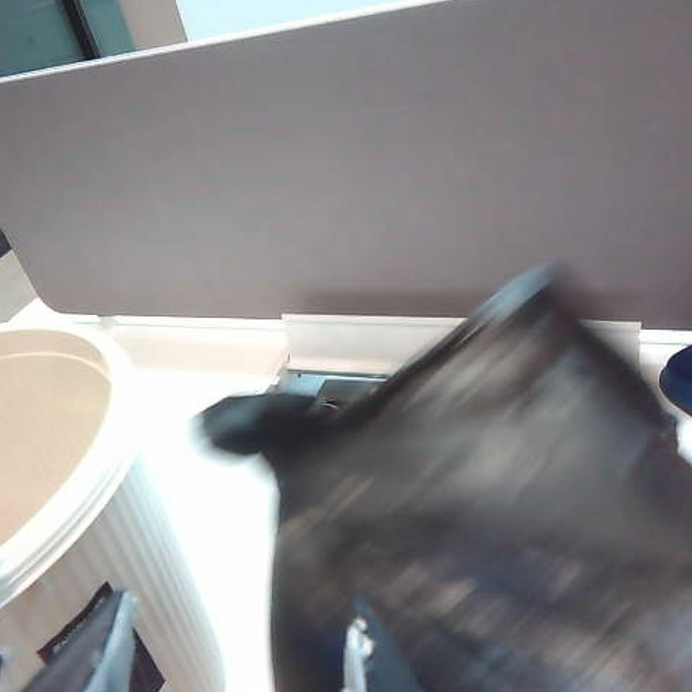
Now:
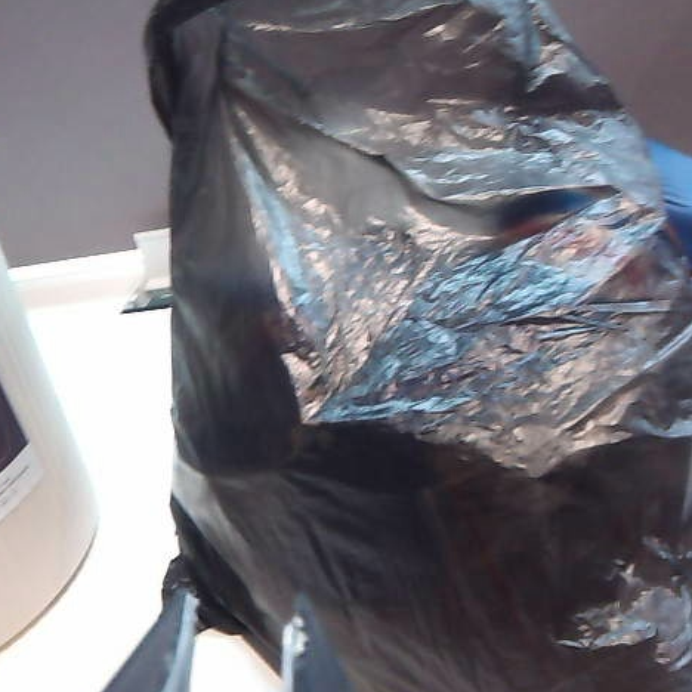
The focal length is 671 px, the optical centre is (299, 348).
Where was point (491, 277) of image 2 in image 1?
out of view
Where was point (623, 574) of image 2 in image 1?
out of view
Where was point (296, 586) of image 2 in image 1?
out of view
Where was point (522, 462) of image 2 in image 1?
out of view
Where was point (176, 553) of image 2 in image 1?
out of view
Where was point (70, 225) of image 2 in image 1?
[223, 291]
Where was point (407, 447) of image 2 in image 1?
out of view
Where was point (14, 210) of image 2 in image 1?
[173, 271]
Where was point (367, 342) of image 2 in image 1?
out of view
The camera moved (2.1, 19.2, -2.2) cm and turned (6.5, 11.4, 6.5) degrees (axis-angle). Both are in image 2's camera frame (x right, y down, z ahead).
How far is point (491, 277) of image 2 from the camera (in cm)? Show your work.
Match in image 1: out of view, so can't triangulate
Depth ≈ 24.6 cm
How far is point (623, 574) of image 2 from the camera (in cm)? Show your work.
Match in image 1: out of view, so can't triangulate
Depth ≈ 20.1 cm
